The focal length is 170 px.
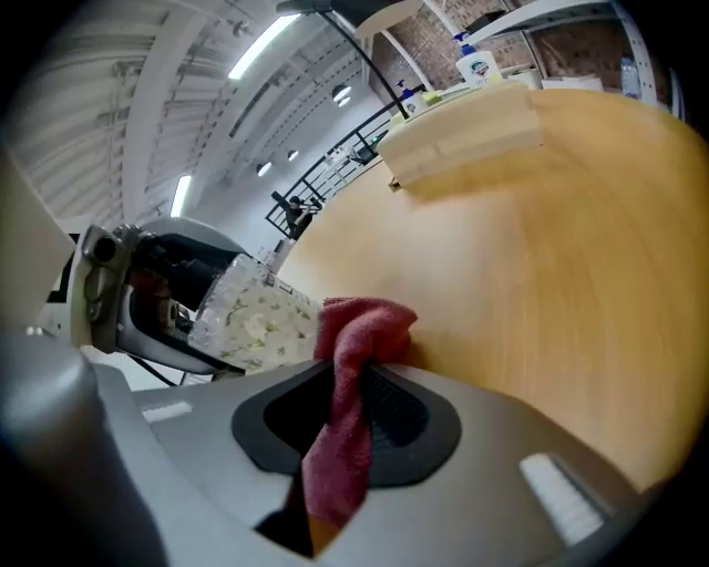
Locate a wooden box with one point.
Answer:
(466, 137)

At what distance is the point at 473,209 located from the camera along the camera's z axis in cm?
13.2

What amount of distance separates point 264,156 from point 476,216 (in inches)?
217.79

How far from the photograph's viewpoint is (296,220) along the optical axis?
9.425 feet

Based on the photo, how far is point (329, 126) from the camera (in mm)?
3221

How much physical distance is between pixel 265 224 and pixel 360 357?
5120 mm

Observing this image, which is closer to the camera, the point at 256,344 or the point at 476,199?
the point at 256,344

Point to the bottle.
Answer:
(479, 70)

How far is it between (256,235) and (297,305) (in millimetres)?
4972

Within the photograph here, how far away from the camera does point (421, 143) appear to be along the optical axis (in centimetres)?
18.6

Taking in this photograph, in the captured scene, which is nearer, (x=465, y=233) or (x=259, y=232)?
(x=465, y=233)

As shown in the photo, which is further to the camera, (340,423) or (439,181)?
(439,181)

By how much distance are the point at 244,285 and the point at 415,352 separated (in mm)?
123

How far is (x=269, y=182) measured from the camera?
4065 mm

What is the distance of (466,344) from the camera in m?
0.083

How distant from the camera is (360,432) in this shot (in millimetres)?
87

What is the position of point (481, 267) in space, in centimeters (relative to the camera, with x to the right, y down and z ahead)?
(9.2, -0.8, 10.2)

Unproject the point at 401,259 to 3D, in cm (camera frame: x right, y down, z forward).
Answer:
(4.9, -1.9, 16.2)

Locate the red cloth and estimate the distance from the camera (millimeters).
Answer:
[348, 377], 90 millimeters

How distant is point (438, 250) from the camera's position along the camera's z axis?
13.7 cm
